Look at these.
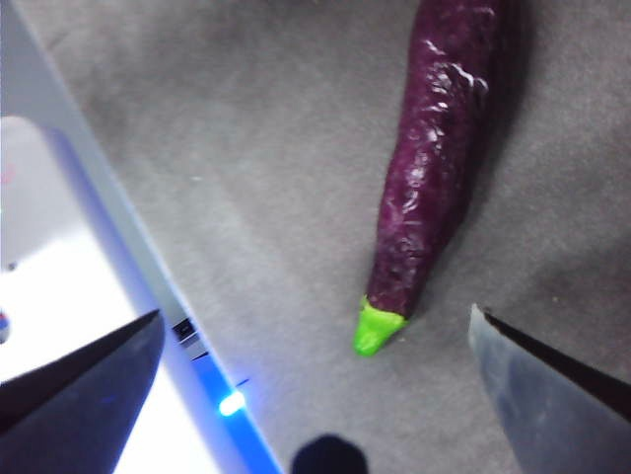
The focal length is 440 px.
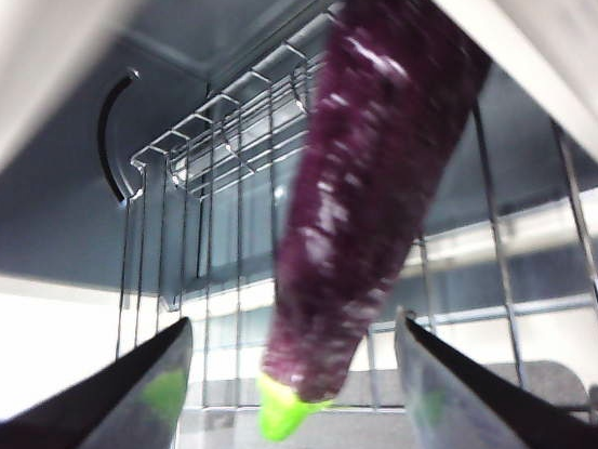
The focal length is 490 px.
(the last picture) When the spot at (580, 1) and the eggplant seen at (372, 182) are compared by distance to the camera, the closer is the spot at (580, 1).
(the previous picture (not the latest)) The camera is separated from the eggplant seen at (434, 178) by 175 millimetres.
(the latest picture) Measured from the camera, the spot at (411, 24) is 122 millimetres away.
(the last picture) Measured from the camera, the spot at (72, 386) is 76 millimetres away.
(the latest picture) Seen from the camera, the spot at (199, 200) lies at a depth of 354 millimetres.
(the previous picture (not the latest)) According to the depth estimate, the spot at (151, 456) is 241 millimetres from the camera.
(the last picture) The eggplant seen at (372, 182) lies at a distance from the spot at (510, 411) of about 74 millimetres.
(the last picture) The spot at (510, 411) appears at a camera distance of 69 millimetres.
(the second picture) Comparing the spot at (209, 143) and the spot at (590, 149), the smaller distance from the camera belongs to the spot at (590, 149).
